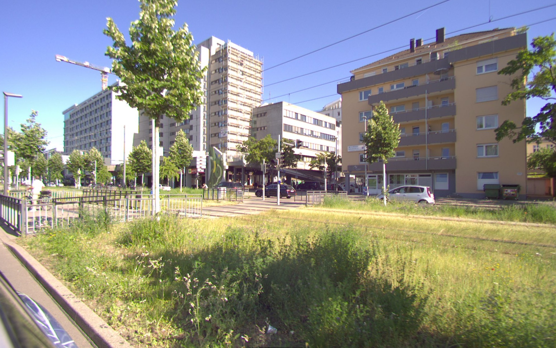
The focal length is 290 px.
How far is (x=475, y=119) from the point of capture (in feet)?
96.2

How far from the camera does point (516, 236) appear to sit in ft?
25.1

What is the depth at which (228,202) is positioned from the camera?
66.5ft

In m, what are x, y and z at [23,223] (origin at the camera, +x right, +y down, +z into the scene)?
(-6.23, 1.21, 7.20)

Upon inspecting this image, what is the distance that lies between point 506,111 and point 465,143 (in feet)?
14.3

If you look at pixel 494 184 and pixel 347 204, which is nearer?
pixel 347 204

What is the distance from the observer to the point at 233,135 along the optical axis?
74.0 m

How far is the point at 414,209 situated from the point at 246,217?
7959 millimetres

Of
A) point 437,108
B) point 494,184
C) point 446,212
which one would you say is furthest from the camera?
point 437,108

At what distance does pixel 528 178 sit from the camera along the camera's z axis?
27.0 metres

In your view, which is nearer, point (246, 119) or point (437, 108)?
point (437, 108)

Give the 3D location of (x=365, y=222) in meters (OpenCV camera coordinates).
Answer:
(3.34, 1.75, 10.55)

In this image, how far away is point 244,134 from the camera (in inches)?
3012

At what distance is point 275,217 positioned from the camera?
11.9m

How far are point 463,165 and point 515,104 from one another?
6925mm

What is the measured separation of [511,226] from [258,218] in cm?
841

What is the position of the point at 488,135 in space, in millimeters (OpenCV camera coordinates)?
(21305, -3579, 28576)

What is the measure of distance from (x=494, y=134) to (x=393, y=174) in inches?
433

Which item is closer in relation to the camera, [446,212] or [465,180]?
[446,212]

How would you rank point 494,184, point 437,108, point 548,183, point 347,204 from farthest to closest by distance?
1. point 548,183
2. point 437,108
3. point 494,184
4. point 347,204

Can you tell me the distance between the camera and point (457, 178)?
99.2ft

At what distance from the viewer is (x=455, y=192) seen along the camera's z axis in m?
30.4

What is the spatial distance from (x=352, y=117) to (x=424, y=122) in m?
9.33
